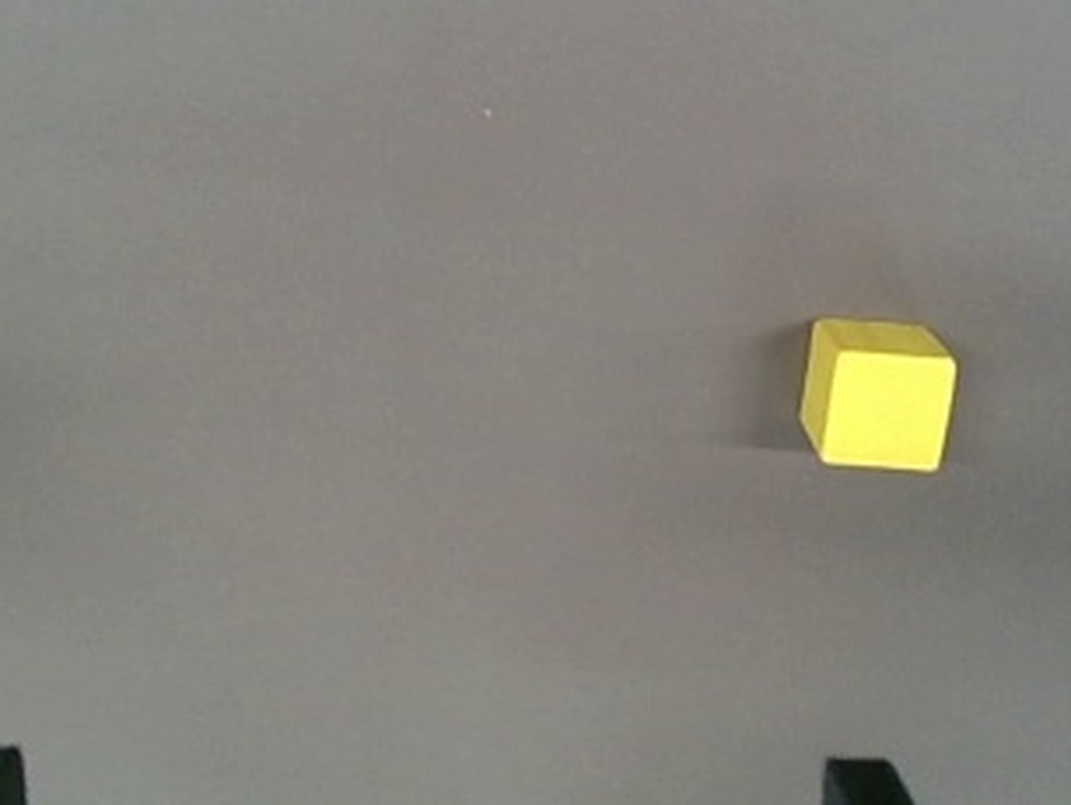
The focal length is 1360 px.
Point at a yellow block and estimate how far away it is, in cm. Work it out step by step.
Pixel: (880, 379)
Opposite edges: (807, 388), (950, 400)
Apparent size = √((950 - 807)² + (400 - 388)²) = 144 px
Physical size ≈ 5.7 cm
Depth = focal length · physical size / apparent size = 1360 · 5.7 / 144 = 53.8 cm
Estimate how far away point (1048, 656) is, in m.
0.635
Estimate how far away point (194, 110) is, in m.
0.571
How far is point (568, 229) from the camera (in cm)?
58.3
